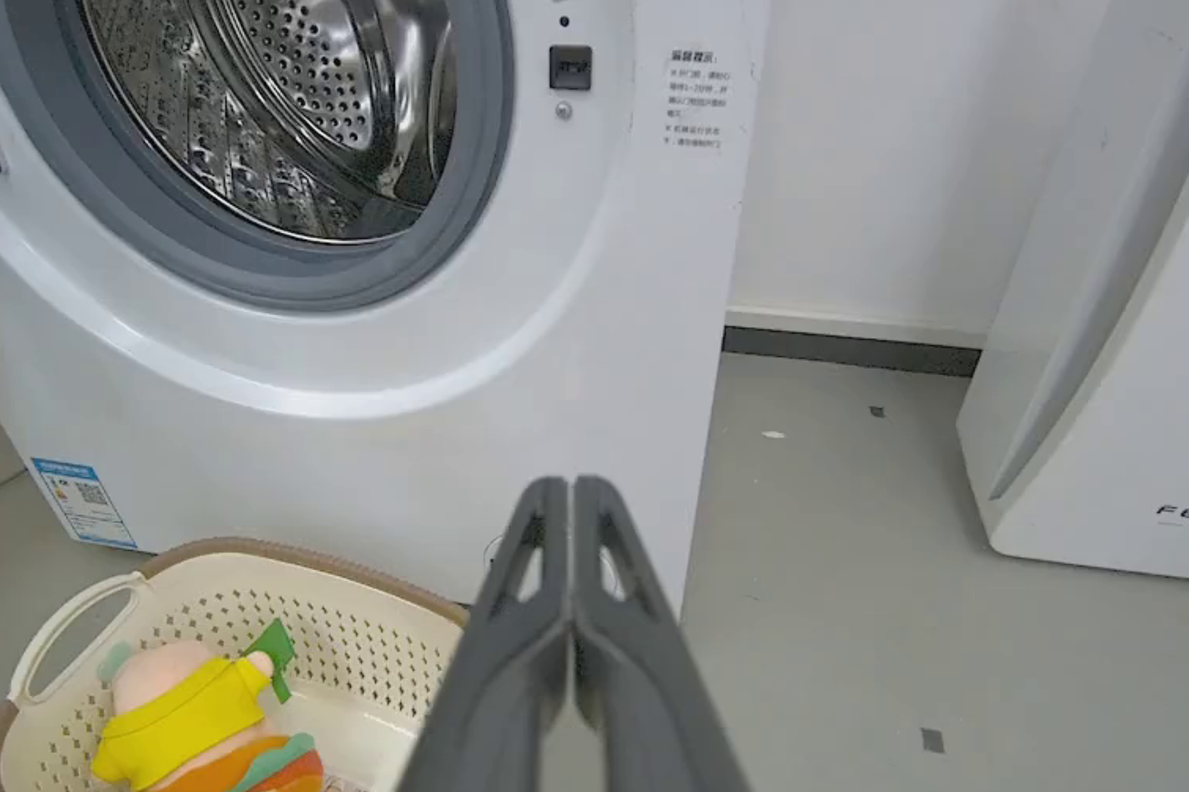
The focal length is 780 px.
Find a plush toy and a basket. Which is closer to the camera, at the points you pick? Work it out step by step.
Plush toy: pixel (225, 775), depth ≈ 51.9 cm
Basket: pixel (213, 591), depth ≈ 60.4 cm
Compare the depths: 51.9 < 60.4
Closer: plush toy
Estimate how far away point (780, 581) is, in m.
0.76
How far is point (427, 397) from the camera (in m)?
0.55
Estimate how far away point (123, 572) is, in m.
0.78
